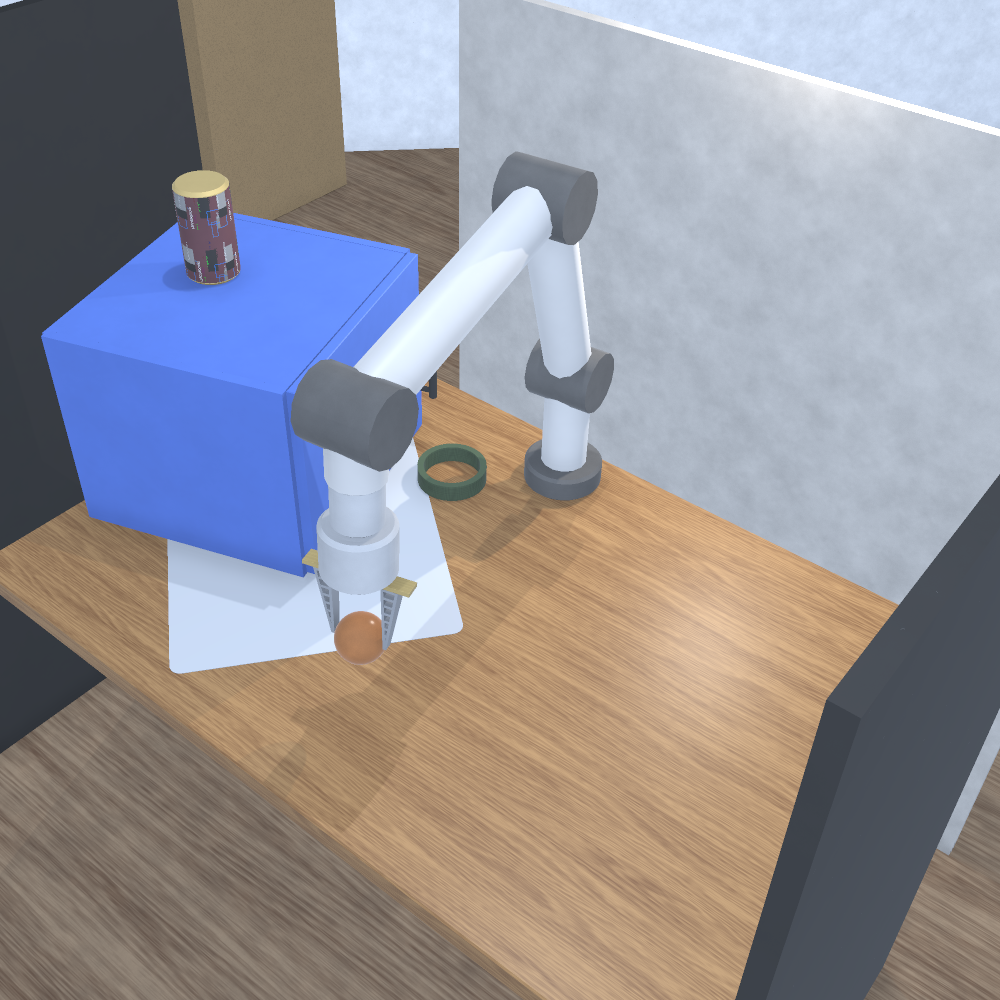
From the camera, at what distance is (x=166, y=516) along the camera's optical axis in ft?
4.90

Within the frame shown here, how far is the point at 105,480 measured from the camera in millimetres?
1492

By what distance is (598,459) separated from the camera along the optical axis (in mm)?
1607

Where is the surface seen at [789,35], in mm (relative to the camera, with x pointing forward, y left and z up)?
(3969, -957, 1536)

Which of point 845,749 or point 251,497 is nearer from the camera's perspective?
point 845,749

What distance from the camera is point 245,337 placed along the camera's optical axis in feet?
4.52

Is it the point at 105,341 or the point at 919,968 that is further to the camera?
the point at 919,968

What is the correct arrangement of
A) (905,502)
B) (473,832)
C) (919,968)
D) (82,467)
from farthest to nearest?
(919,968) → (905,502) → (82,467) → (473,832)

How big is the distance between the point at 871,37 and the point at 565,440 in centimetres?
308.7

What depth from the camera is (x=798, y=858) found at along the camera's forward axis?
2.362 feet

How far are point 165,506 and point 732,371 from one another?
841 millimetres

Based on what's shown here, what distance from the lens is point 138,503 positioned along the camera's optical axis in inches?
58.93

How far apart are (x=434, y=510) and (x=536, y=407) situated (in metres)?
0.57

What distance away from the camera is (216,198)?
1395mm

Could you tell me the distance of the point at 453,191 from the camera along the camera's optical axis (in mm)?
3831

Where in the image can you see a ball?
(359, 637)

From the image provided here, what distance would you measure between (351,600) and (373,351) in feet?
1.41

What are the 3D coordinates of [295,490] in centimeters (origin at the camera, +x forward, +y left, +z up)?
(138.8, 23.6, 1.1)
